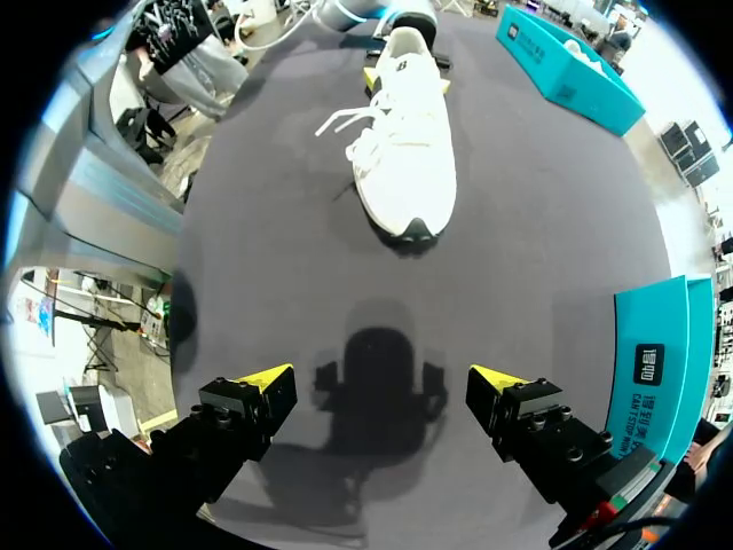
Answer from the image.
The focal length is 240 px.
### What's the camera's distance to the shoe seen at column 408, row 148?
19.1 cm

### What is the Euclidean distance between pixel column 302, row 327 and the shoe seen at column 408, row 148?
20.0 cm

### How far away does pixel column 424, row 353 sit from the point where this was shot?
22.9 cm

